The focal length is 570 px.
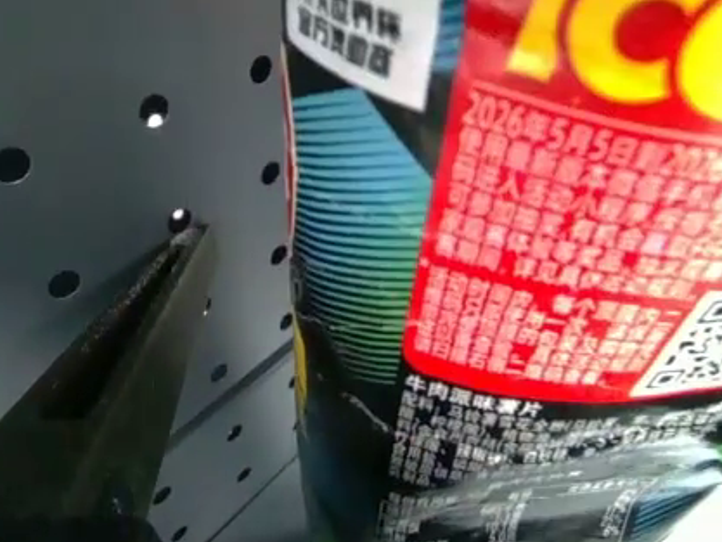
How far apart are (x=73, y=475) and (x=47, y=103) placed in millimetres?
62

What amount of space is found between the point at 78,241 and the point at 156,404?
38 mm

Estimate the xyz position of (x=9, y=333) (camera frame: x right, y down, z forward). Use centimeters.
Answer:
(-6.7, 1.2, 11.1)

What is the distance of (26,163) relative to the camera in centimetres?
9.8

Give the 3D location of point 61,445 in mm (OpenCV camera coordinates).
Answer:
(-38, 22, 74)

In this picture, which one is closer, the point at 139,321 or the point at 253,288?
the point at 139,321

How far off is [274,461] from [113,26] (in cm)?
15.2

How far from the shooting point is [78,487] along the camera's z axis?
2.77 inches

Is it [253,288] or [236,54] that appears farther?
[253,288]

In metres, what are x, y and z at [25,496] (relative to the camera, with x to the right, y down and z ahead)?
(-0.040, 0.027, 0.068)

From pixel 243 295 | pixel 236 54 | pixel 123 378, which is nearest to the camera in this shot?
pixel 123 378

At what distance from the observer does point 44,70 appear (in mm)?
94

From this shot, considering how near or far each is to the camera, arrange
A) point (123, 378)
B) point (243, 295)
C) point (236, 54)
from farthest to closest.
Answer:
1. point (243, 295)
2. point (236, 54)
3. point (123, 378)

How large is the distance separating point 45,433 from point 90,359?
0.015m

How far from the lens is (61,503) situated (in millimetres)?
67

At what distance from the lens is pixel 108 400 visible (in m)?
0.081

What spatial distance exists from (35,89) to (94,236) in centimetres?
3.0

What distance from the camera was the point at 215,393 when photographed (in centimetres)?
16.2

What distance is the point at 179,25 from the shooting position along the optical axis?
0.106 metres

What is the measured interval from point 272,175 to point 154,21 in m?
0.046

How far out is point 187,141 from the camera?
0.117 m

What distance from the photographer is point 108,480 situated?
7.8 cm

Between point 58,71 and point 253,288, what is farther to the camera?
point 253,288
